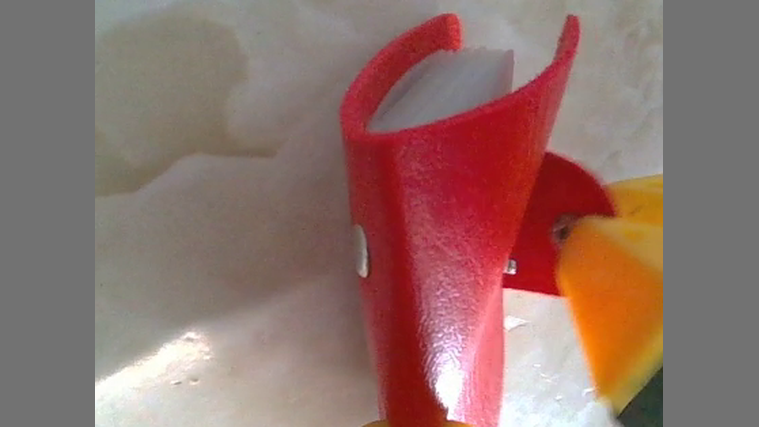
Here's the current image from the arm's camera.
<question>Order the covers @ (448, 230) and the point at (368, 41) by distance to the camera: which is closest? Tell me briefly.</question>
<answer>That would be the covers @ (448, 230).</answer>
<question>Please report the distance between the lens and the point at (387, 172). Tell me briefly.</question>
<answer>Approximately 6.5cm.</answer>
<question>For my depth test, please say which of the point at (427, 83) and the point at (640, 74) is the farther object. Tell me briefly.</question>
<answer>The farther one is the point at (640, 74).</answer>
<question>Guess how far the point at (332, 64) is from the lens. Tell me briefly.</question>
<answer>Approximately 11.2cm.</answer>
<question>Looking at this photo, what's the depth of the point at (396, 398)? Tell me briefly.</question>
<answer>7.8cm from the camera.</answer>
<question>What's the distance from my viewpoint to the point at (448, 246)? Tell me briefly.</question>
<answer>Approximately 7.4cm.</answer>
